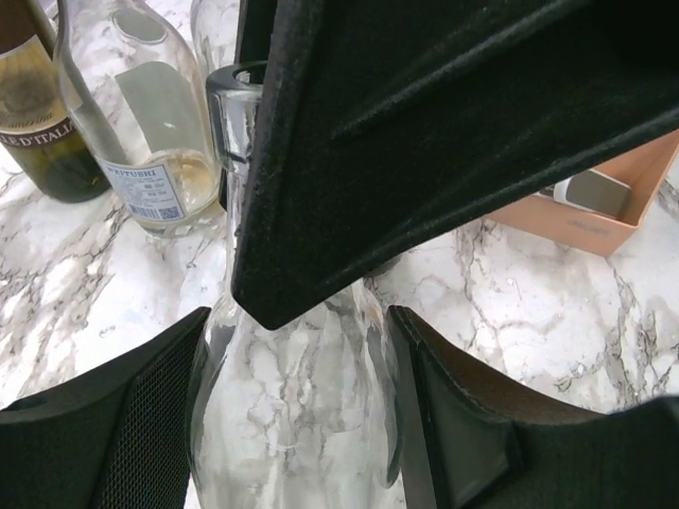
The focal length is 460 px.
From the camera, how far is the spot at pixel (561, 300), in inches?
Maybe 14.4 in.
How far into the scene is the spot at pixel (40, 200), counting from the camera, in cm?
About 39.7 cm.
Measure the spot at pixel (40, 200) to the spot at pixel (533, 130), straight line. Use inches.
Straight line: 17.3 in.
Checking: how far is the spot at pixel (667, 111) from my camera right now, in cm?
Its depth is about 6.5 cm.
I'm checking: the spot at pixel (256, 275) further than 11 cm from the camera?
no
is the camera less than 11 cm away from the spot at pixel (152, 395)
yes
